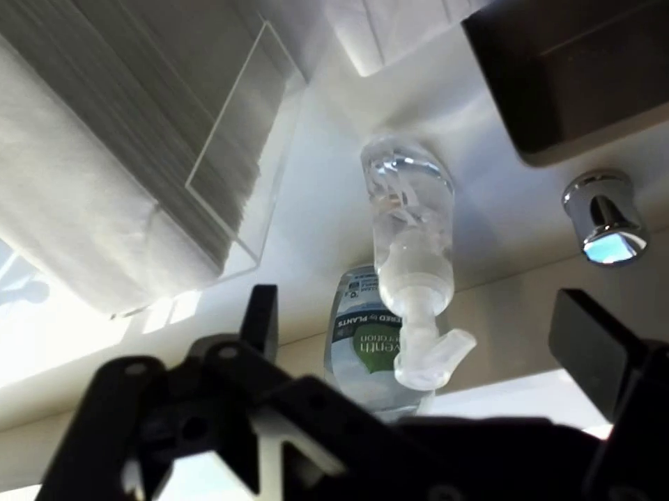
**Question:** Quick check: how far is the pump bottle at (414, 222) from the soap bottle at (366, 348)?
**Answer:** About 0.117 m, straight-line.

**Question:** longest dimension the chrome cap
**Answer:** It comes to about 0.069 m.

